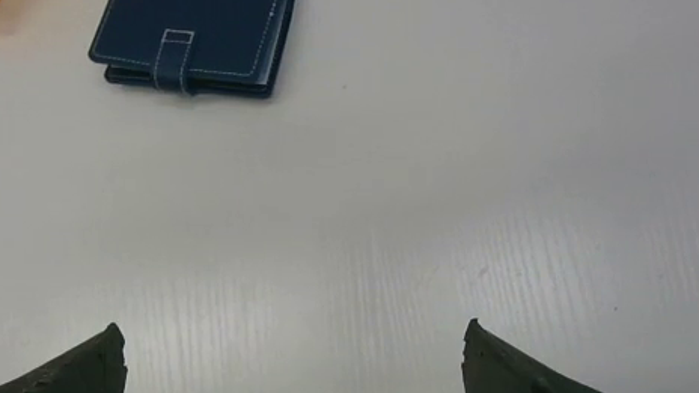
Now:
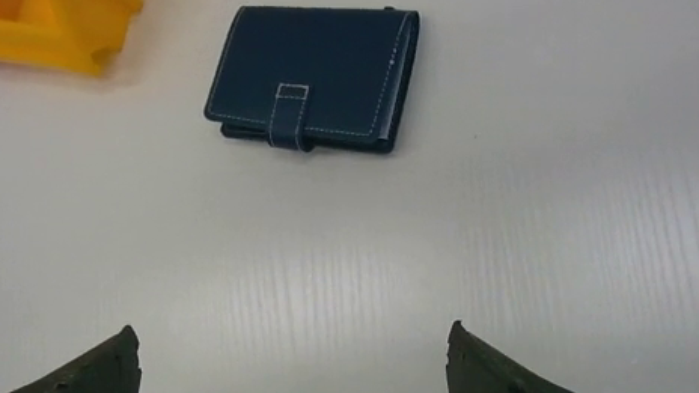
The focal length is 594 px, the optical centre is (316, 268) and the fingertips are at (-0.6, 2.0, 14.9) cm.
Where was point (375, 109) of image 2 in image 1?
[256, 53]
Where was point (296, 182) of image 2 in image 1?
[179, 127]
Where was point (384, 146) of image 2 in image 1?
[264, 91]
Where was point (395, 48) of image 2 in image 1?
[274, 3]
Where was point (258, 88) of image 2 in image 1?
[144, 33]
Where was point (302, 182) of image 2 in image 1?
[185, 127]
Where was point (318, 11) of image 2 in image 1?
out of view
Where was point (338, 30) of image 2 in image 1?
out of view
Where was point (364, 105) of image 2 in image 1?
[245, 50]
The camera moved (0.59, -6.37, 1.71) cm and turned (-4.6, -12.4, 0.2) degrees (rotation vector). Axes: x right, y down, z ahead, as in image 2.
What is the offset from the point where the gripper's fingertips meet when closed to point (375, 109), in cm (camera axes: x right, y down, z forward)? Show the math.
Same point in image 1: (256, 53)
Lens distortion: small
Corrected for the turn = (256, 53) rotated by (4.6, 12.4, -0.2) degrees = (384, -3)
Shift in y = -3 - 109 = -112 px
Pixels from centre = -3 - 268 = -271 px
Depth = (focal length * move down - pixels from centre * move ahead) / shift = (594 * (-6.37) - (-271) * 1.71) / (-112) = (-3783.78 - (-463.41)) / (-112) = -3320.37 / (-112) = 29.6 cm
Right of the camera = (x - centre x) * depth / focal length = (375 - 316) * 29.6 / 594 = 2.9 cm
Down from the camera = (y - centre y) * depth / focal length = (109 - 268) * 29.6 / 594 = -7.9 cm
Offset = (right, down, depth) - fingertips = (2.9, -7.9, 29.6) - (-0.6, 2.0, 14.9) = (3.5, -9.9, 14.7) cm
Between the fingers? no
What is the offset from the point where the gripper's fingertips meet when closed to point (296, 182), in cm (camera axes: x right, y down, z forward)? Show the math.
Same point in image 1: (179, 127)
Lens distortion: small
Corrected for the turn = (179, 127) rotated by (4.6, 12.4, -0.2) degrees = (308, 80)
Shift in y = 80 - 182 = -102 px
Pixels from centre = 80 - 268 = -188 px
Depth = (focal length * move down - pixels from centre * move ahead) / shift = (594 * (-6.37) - (-188) * 1.71) / (-102) = (-3783.78 - (-321.48)) / (-102) = -3462.3 / (-102) = 33.9 cm
Right of the camera = (x - centre x) * depth / focal length = (296 - 316) * 33.9 / 594 = -1.1 cm
Down from the camera = (y - centre y) * depth / focal length = (182 - 268) * 33.9 / 594 = -4.9 cm
Offset = (right, down, depth) - fingertips = (-1.1, -4.9, 33.9) - (-0.6, 2.0, 14.9) = (-0.5, -6.9, 19.0) cm
Between the fingers? no
